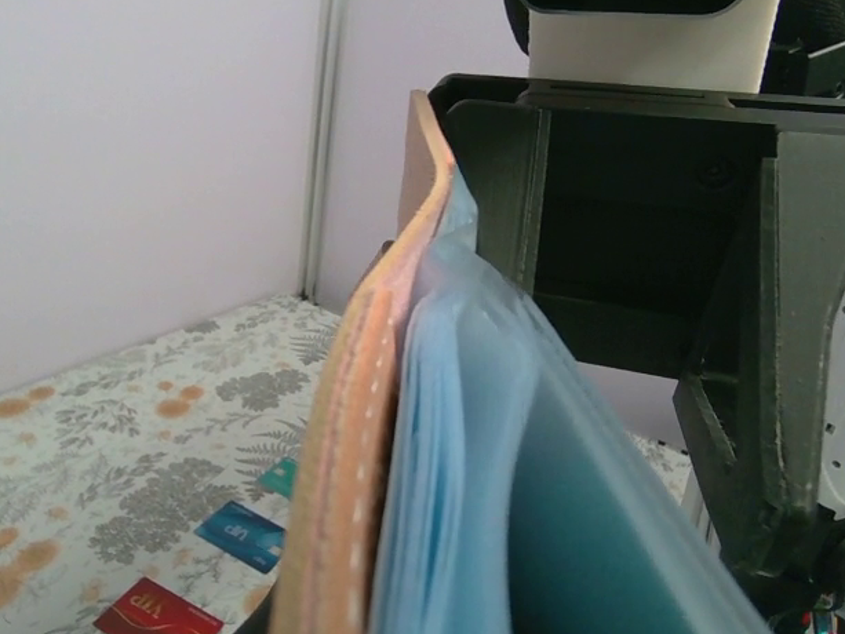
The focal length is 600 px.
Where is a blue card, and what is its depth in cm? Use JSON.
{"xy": [233, 528], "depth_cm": 55.8}
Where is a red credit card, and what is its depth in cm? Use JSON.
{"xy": [152, 614], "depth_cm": 46.7}
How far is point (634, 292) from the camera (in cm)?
14.6
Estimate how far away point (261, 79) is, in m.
0.887
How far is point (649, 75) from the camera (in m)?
0.137
